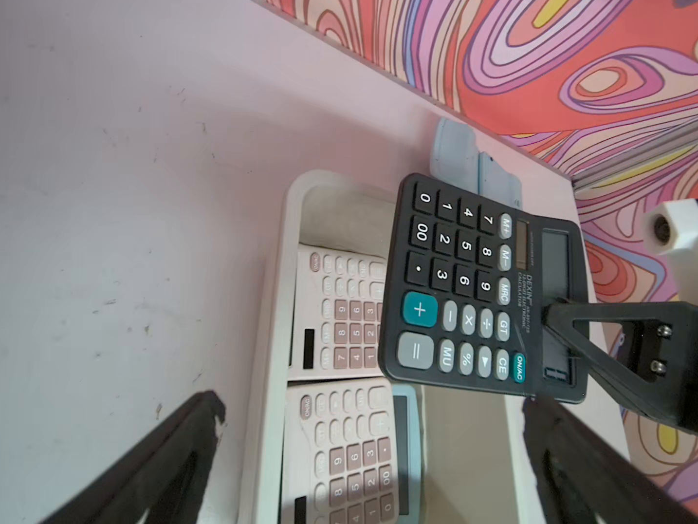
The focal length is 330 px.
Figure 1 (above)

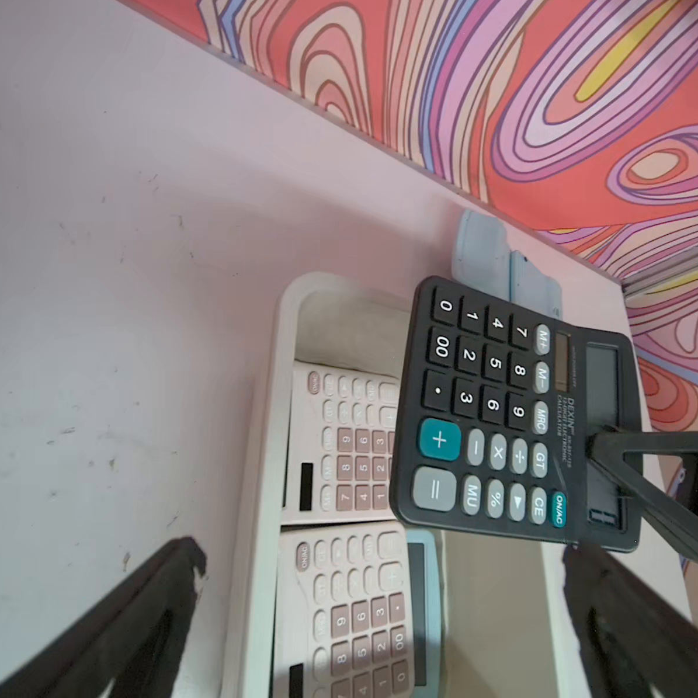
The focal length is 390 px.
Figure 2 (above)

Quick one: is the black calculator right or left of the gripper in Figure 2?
right
